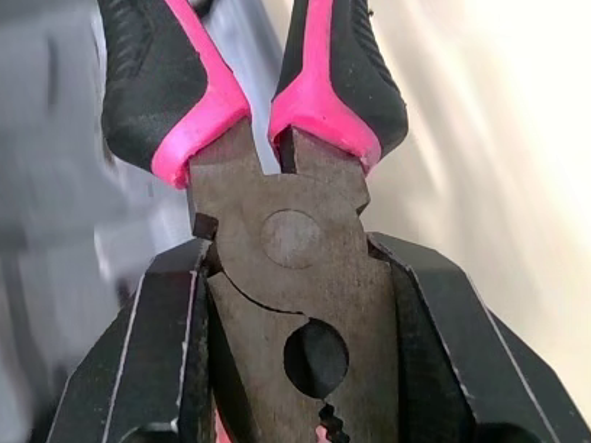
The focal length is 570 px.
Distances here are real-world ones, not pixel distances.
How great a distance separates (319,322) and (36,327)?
0.337ft

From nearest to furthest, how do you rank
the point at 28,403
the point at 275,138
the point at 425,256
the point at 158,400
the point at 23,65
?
1. the point at 158,400
2. the point at 425,256
3. the point at 275,138
4. the point at 28,403
5. the point at 23,65

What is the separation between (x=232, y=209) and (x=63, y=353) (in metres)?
0.09

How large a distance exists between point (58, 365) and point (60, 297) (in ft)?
0.06

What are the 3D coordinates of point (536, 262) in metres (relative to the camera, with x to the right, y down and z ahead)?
(0.076, 0.013, 0.189)

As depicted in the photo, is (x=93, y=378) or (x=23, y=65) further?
(x=23, y=65)

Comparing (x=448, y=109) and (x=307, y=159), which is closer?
(x=307, y=159)

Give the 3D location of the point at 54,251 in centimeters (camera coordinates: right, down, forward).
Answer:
(-7.0, 0.9, 15.6)

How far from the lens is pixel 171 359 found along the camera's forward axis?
6.2 cm

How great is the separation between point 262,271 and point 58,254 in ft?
0.33

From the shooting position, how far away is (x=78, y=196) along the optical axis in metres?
0.16

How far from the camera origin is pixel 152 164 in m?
0.09

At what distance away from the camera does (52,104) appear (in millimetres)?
173

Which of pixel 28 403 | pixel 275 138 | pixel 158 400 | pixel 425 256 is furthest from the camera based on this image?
pixel 28 403

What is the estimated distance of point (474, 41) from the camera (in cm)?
21.4

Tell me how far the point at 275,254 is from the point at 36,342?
0.10 meters

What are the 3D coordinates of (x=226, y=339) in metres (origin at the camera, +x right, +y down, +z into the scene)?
(-0.009, 0.015, 0.074)

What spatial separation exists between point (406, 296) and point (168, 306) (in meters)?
0.03

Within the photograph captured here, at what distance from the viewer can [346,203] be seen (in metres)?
0.08

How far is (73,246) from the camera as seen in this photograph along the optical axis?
0.16 metres

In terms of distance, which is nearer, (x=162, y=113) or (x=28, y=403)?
(x=162, y=113)

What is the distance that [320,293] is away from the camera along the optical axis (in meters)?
0.08

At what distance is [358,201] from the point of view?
0.279ft
